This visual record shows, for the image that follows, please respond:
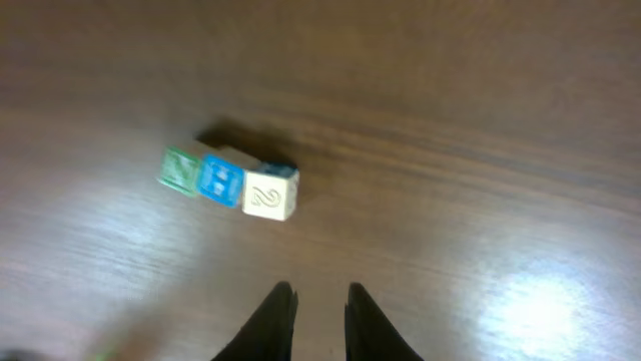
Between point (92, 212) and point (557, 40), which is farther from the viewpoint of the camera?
point (92, 212)

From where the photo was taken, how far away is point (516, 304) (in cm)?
23.1

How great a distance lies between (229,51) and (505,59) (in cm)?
17.7

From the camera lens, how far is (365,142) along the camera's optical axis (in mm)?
222

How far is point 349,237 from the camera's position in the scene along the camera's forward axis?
0.800 ft

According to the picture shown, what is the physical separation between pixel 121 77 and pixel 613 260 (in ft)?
1.209

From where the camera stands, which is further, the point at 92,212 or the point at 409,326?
the point at 92,212

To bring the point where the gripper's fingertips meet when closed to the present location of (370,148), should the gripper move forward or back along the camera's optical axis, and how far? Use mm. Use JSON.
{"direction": "forward", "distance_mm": 128}

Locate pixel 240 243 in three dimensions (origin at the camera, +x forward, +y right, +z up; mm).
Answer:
(265, -63, -52)

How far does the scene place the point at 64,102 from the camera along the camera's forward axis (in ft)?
0.866

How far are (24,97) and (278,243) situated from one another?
247mm

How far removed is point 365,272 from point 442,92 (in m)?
0.140

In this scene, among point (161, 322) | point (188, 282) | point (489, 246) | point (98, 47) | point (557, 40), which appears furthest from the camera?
point (161, 322)

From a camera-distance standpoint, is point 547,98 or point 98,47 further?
point 98,47

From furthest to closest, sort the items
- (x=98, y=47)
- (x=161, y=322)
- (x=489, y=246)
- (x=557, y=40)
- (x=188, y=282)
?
(x=161, y=322) > (x=188, y=282) > (x=98, y=47) > (x=489, y=246) > (x=557, y=40)

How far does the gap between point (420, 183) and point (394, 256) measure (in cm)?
5.9

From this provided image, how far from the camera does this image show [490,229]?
0.220 m

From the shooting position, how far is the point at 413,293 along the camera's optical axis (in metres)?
0.245

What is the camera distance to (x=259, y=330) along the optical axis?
6.5 cm

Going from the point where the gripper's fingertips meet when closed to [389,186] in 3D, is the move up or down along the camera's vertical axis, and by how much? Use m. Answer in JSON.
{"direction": "up", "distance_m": 0.030}

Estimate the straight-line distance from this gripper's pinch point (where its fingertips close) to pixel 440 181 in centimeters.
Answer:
15.3

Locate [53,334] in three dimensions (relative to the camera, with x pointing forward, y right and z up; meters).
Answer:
(0.348, -0.285, -0.167)

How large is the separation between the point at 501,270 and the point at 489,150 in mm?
86

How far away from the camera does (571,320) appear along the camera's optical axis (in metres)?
0.226

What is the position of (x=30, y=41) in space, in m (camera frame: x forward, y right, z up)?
(0.255, -0.227, 0.109)

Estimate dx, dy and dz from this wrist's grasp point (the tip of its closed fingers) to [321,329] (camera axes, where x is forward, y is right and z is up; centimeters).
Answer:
(17.8, 0.3, -9.1)

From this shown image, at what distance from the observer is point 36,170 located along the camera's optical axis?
290 mm
